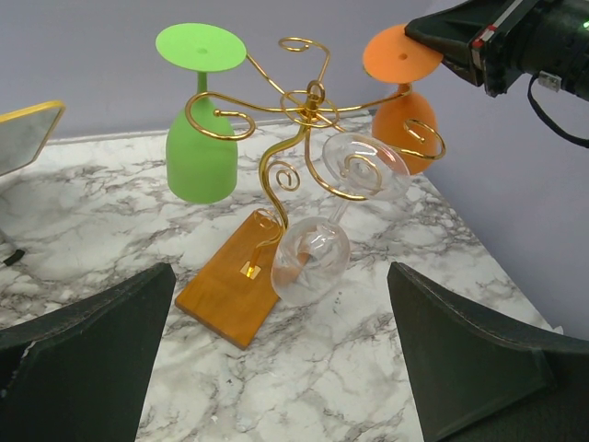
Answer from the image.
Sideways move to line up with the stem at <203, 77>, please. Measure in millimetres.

77 millimetres left or so.

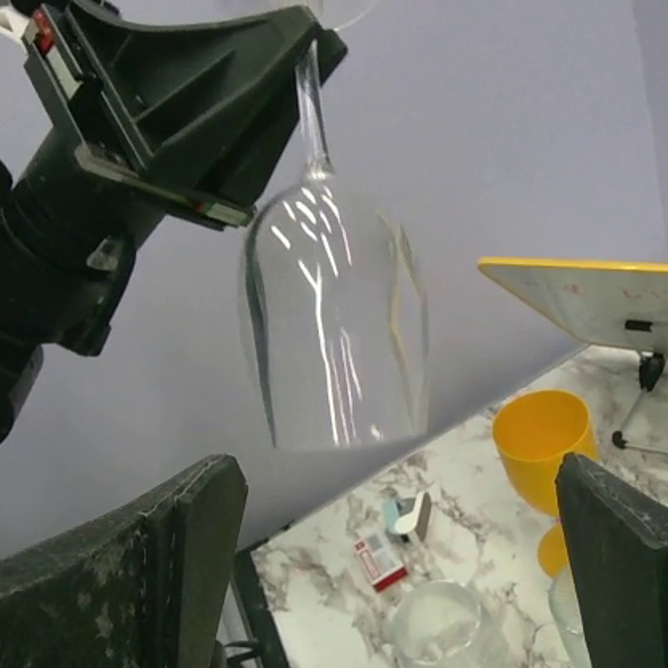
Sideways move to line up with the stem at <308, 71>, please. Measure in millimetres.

35 millimetres left or so.

